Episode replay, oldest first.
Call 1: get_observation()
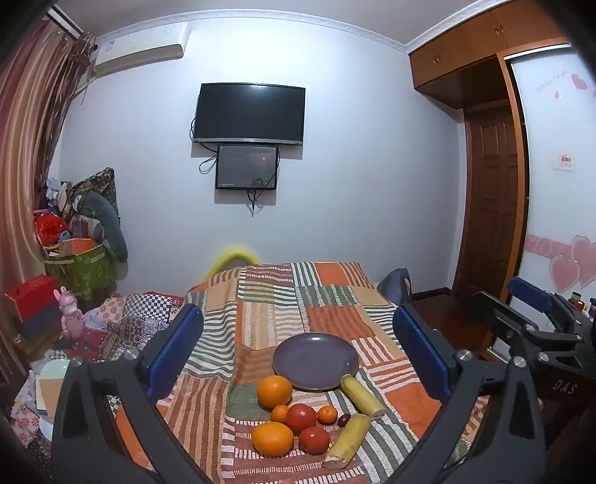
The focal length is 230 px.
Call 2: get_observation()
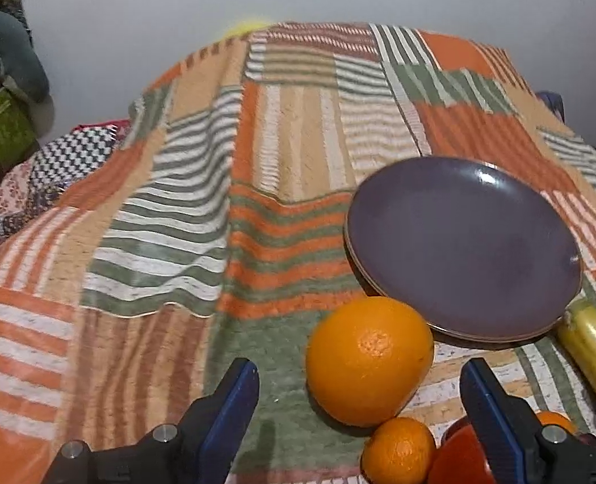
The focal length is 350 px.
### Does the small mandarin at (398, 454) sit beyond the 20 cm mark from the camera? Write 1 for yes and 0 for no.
0

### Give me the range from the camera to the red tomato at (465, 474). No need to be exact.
10 cm

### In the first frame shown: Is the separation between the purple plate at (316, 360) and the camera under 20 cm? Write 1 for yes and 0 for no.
0

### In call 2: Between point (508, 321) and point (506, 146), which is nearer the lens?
point (508, 321)

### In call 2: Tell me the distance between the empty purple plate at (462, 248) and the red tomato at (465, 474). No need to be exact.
18 cm

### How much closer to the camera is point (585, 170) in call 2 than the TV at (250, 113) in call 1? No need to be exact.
98 cm

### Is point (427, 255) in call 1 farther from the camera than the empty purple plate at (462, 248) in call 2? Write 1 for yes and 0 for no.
1

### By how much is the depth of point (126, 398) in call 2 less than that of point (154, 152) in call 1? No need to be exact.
110 cm

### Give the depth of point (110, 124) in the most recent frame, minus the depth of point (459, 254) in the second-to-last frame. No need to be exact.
-129 cm

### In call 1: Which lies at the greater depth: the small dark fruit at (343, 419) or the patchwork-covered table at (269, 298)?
the patchwork-covered table

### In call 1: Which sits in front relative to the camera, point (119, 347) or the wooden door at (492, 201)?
point (119, 347)

